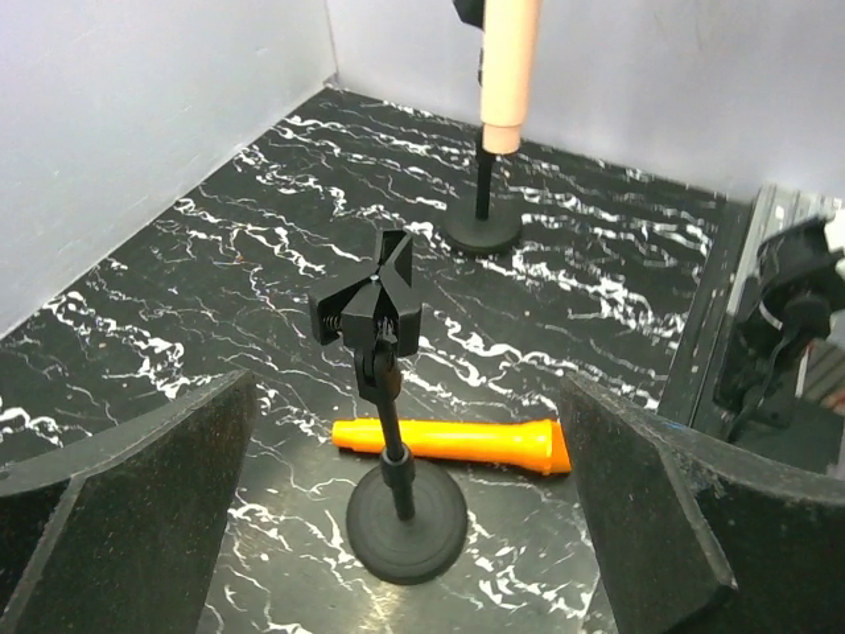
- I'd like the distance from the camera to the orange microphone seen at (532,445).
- Its depth is about 46.1 centimetres.
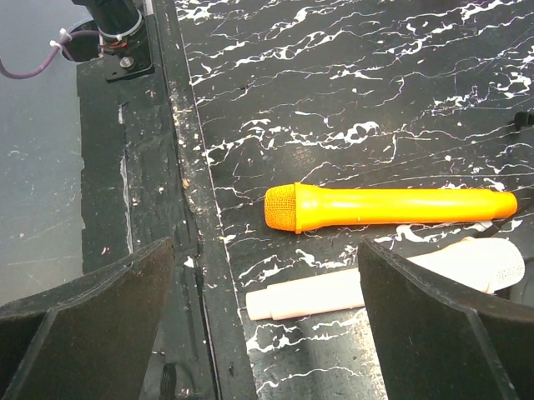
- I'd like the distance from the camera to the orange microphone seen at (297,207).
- Its depth is about 29.7 centimetres.
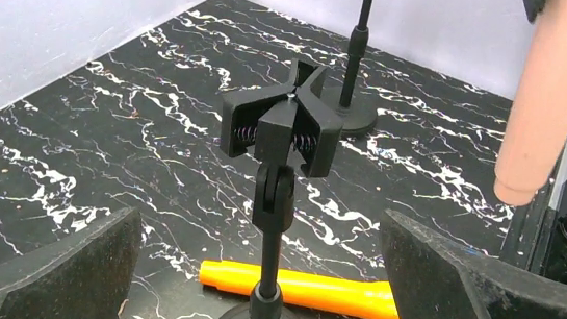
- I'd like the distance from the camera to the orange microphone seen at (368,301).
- Its depth is about 40.0 centimetres.
